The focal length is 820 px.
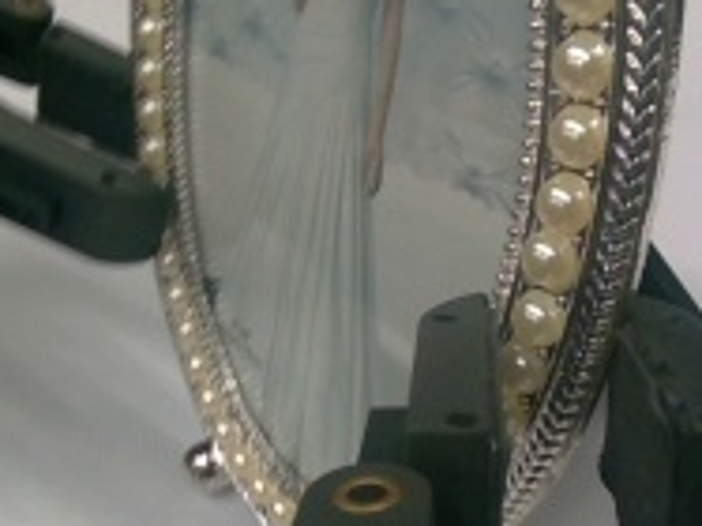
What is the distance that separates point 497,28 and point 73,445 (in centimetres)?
16.1

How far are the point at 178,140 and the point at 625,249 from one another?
0.402 ft

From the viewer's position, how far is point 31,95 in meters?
0.38

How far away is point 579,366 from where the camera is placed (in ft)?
0.30

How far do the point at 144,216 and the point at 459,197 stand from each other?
7.7cm

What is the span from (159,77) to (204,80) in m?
0.01

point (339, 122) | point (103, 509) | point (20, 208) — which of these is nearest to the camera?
point (339, 122)

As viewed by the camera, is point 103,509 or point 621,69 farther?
point 103,509

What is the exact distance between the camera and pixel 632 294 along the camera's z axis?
9.0cm

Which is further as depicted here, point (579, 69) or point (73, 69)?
point (73, 69)

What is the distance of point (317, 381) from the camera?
160 millimetres

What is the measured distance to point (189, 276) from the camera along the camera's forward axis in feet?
0.61

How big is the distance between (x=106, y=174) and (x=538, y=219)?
105 mm

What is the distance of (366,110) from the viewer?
5.51 inches

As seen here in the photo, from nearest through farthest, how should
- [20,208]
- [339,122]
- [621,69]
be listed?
[621,69] < [339,122] < [20,208]

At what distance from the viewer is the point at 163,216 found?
7.05 inches

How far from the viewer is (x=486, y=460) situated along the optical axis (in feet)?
0.24

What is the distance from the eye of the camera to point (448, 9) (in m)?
0.12

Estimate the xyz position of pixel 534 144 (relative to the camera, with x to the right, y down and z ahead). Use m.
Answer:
(0.021, -0.013, 0.092)

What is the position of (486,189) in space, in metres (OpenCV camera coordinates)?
(0.020, -0.010, 0.116)

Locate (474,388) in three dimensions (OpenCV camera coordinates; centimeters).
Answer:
(1.3, 1.3, 8.0)

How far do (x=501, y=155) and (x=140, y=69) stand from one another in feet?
0.35

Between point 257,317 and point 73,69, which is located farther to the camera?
point 73,69
